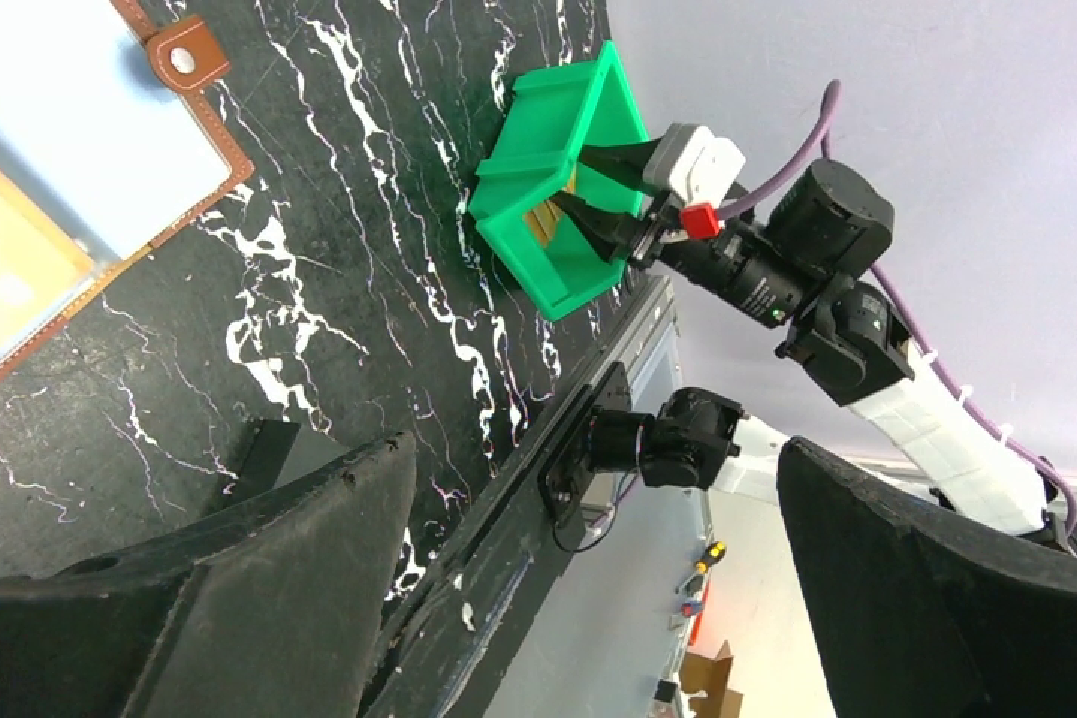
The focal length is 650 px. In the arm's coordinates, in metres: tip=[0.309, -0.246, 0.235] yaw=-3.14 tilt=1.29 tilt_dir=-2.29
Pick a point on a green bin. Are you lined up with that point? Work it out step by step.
Green bin: pixel (573, 111)
Where the gripper would land if it went straight down: (47, 394)
Gap right in the picture ~ 0.306 m
Gap up in the picture ~ 0.182 m
Picture right, in the arm's axes = (cos(yaw), sin(yaw)) = (cos(-3.14), sin(-3.14)) = (-1.000, -0.002)
Picture up, in the arm's axes = (-sin(yaw), cos(yaw)) = (0.002, -1.000)
Move = gap right * picture right + gap up * picture up = 0.306 * (-1.000, -0.002) + 0.182 * (0.002, -1.000) = (-0.306, -0.183) m
New position = tip + move = (0.309, -0.246) + (-0.306, -0.183) = (0.003, -0.429) m
Distance to move = sqrt((-0.306)**2 + (-0.183)**2) = 0.357 m
Lined up (within 0.02 m)? 0.357 >= 0.02, so no
